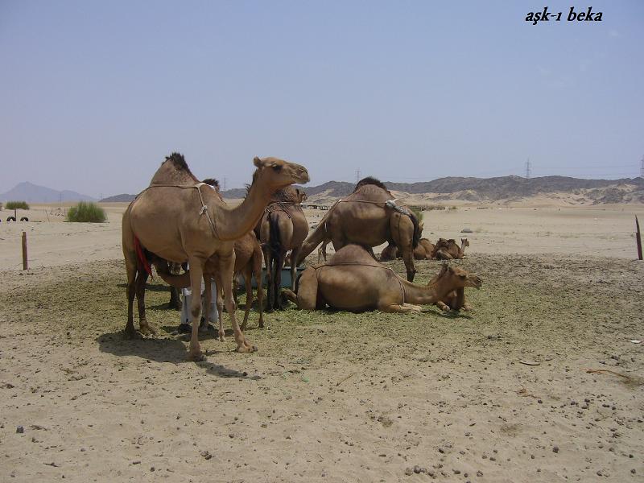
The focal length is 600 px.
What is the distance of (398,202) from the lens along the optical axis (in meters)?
12.5

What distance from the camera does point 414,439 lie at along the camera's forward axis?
16.1 ft

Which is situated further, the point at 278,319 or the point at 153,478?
the point at 278,319

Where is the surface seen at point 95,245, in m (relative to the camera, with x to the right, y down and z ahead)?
(-7.85, 0.13, 20.84)

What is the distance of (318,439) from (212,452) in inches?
33.7

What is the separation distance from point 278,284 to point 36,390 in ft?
15.9

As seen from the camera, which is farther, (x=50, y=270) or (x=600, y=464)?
(x=50, y=270)

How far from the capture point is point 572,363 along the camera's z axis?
690 centimetres

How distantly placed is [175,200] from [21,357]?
2.55 meters

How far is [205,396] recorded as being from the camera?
19.0 ft

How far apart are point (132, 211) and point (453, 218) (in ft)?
113

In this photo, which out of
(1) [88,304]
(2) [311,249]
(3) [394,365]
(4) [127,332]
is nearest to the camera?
(3) [394,365]

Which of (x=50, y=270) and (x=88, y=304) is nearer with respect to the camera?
(x=88, y=304)

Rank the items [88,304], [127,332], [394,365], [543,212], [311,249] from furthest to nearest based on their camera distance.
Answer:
[543,212], [311,249], [88,304], [127,332], [394,365]

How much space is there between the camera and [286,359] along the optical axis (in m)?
7.06

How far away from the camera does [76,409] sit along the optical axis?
5.45 meters

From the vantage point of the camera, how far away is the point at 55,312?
9555mm

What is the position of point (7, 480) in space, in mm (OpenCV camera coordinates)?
(-2200, 1670, 4211)

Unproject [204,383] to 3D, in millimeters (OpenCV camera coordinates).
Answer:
(-1206, 1463, 6195)

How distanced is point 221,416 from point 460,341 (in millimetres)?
3701

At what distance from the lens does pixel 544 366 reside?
6773 mm

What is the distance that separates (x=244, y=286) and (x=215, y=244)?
195 inches

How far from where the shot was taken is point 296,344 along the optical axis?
7781mm
